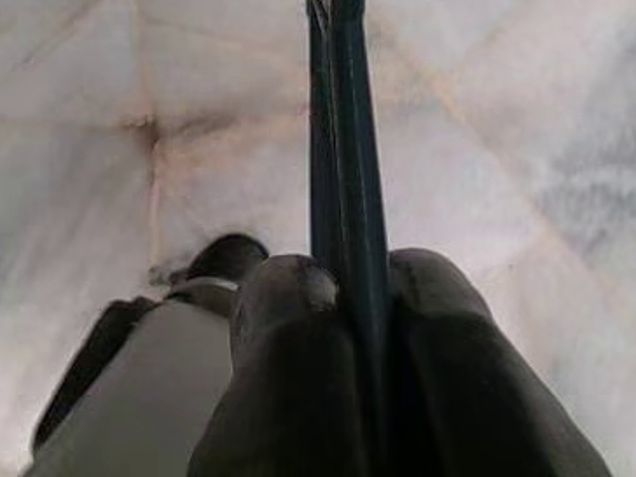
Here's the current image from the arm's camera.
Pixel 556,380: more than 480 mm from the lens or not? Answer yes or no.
yes

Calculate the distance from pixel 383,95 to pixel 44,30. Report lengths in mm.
301 mm

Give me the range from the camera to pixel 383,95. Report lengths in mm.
623 mm

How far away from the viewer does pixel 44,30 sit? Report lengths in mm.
594 mm

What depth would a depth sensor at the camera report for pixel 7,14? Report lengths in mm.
591 mm

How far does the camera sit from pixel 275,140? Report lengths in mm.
614 mm

